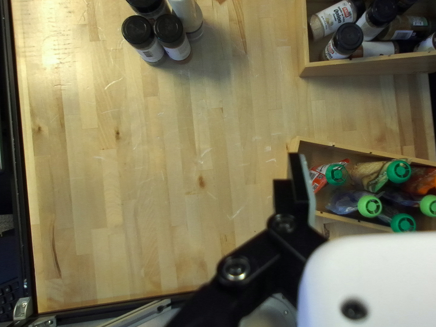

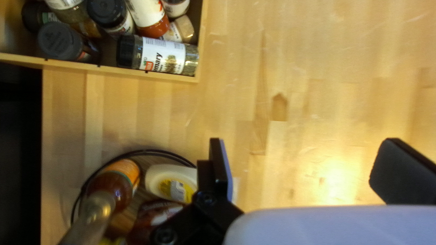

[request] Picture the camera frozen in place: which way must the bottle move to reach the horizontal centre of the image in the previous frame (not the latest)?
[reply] Right
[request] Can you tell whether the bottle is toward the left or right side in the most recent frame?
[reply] Left
